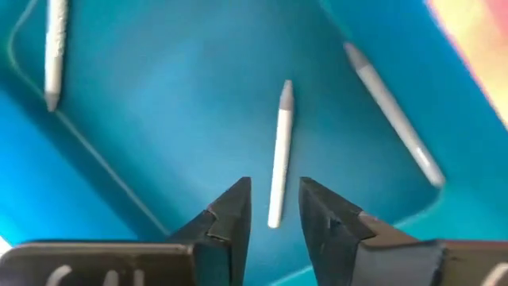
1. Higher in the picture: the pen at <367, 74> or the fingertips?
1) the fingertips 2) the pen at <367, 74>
2) the pen at <367, 74>
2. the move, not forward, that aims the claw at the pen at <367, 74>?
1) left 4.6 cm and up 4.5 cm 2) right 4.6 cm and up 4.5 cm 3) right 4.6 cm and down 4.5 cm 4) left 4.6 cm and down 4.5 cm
2) right 4.6 cm and up 4.5 cm
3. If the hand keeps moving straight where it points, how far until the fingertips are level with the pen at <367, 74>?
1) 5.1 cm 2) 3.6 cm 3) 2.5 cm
2) 3.6 cm
